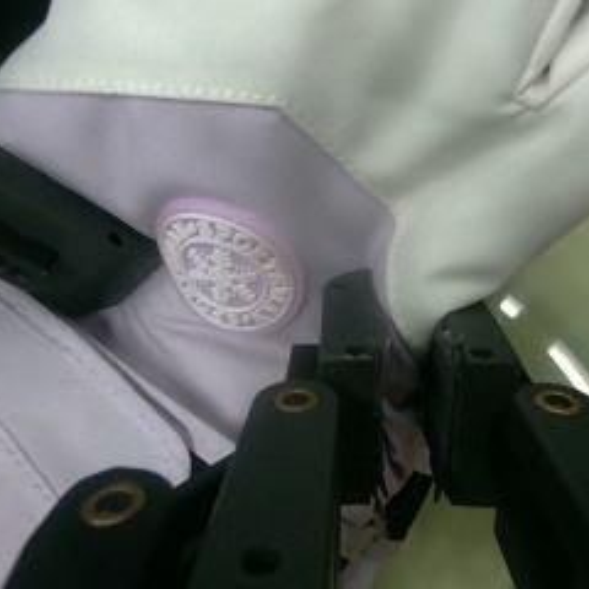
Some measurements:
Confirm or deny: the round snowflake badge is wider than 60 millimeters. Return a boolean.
False
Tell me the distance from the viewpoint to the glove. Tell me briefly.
From the viewpoint of this photo, the glove is 86 millimeters away.
